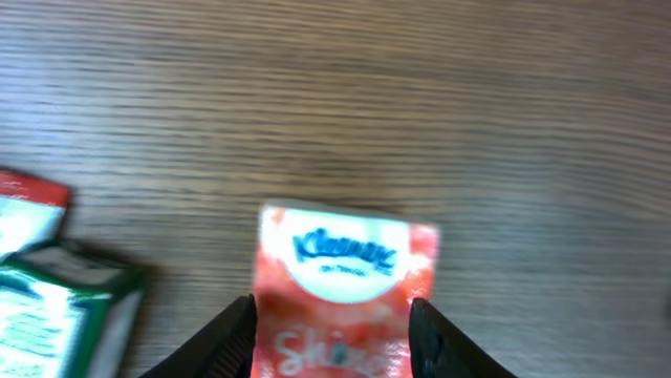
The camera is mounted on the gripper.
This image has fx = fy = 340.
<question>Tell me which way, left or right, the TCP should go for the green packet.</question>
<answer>Left</answer>
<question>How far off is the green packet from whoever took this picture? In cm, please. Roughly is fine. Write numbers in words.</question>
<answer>Nine centimetres</answer>
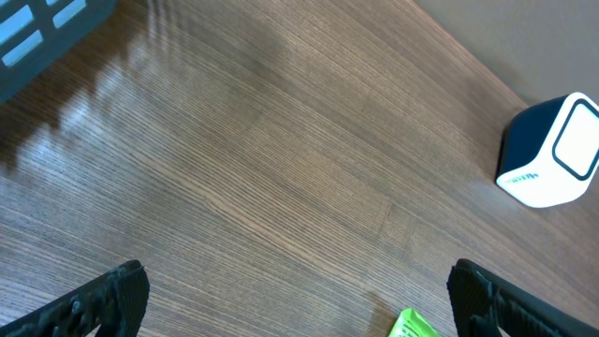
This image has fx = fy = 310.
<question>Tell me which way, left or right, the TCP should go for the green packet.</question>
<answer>Right</answer>
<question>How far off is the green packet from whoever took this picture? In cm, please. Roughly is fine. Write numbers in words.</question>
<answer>Twenty-seven centimetres</answer>
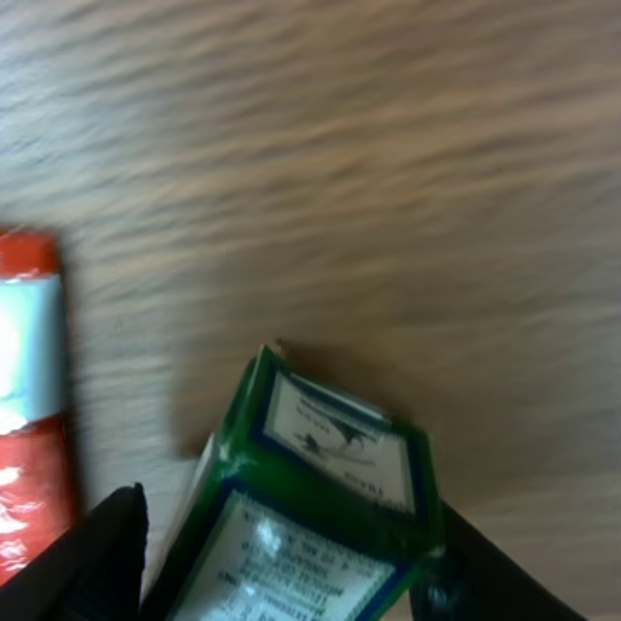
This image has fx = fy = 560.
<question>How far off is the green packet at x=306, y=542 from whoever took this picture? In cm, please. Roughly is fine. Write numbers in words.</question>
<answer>Seven centimetres</answer>
